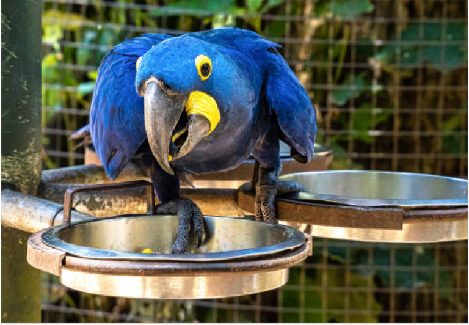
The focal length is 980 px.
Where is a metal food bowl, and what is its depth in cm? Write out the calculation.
Location: (164, 270)
Opposite edges: (27, 256), (306, 256)
Size in the image = 306 - 27 = 279 px
Real size ≈ 24.0 cm
Depth = focal length × real size / size in the image = 980 × 24.0 / 279 = 84.3 cm
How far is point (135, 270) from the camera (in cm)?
81.3
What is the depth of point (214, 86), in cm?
106.2
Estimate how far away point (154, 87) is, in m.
0.967
